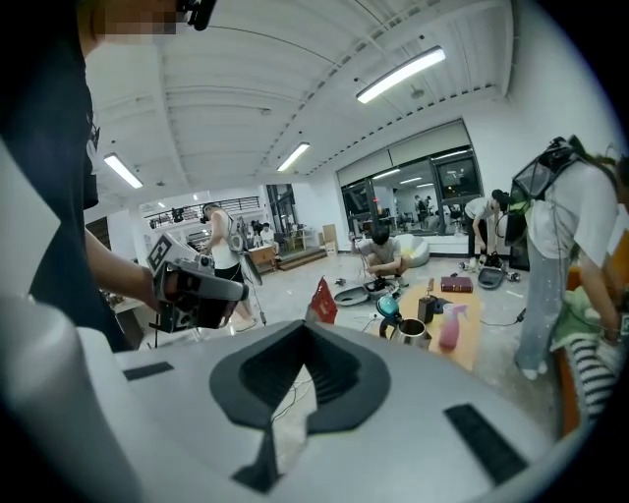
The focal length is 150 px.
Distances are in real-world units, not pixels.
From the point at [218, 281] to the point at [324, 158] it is 4.49 metres.
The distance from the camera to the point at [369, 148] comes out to 3.02 metres.
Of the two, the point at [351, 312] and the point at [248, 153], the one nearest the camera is the point at [351, 312].
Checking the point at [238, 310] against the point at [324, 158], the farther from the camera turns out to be the point at [324, 158].
